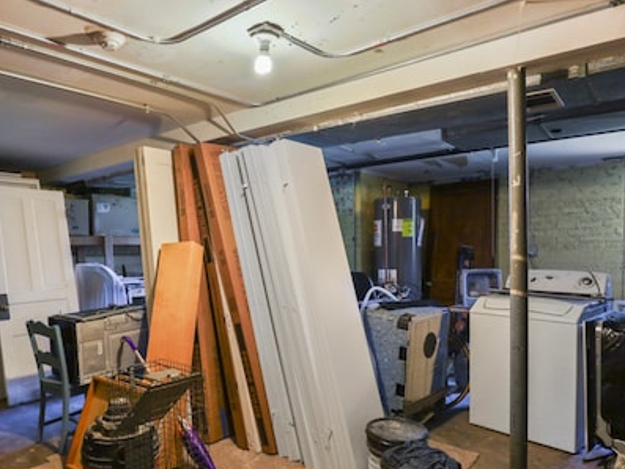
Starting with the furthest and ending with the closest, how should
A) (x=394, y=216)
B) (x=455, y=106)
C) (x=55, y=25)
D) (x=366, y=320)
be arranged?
(x=394, y=216)
(x=366, y=320)
(x=455, y=106)
(x=55, y=25)

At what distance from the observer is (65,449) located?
111 inches

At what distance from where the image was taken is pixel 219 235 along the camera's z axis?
10.3ft

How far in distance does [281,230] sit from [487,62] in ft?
4.54

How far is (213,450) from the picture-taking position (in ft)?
9.70

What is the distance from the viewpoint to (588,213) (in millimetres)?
6488

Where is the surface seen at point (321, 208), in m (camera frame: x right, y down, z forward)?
(0.04, -0.16, 3.02)

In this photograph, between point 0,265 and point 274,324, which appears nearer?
point 274,324

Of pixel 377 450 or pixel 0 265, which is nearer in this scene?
pixel 377 450

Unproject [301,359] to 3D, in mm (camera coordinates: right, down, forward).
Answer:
(-77, 758, 2803)

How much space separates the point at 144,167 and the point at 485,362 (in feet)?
9.22

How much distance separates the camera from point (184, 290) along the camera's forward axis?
2.99m

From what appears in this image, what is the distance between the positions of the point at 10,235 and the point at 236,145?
2202 mm

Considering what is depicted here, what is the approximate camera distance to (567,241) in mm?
6607

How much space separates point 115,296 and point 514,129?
379 centimetres

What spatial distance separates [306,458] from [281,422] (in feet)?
0.86

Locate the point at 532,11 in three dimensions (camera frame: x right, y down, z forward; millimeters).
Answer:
(937, -959, 2241)

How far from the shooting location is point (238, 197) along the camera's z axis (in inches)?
123

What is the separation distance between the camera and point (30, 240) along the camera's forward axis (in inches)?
159

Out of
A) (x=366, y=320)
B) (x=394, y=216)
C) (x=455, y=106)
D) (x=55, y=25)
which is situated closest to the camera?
(x=55, y=25)

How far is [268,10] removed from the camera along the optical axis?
206 cm

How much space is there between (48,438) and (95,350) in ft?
2.59

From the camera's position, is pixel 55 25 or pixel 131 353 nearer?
pixel 55 25
